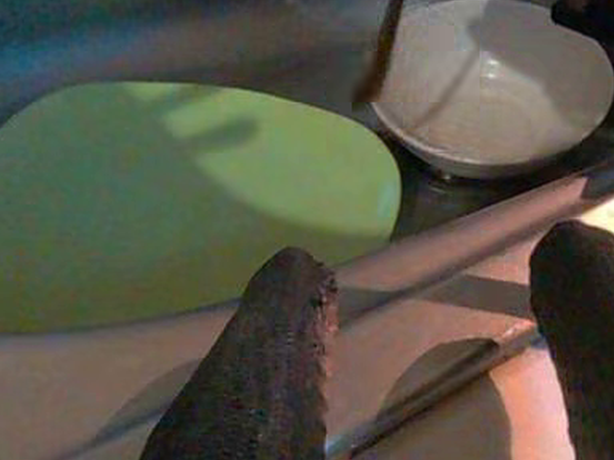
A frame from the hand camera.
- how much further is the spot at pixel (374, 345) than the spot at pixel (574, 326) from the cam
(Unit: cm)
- about 3.0 cm
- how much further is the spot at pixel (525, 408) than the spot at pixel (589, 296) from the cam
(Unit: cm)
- about 2.8 cm
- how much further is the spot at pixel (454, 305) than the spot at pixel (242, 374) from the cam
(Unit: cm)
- about 4.3 cm
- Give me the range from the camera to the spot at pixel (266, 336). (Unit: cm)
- about 7.6 cm
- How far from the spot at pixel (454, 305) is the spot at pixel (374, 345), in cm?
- about 1.6 cm
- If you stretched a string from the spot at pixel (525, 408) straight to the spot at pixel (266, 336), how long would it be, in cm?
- about 5.3 cm
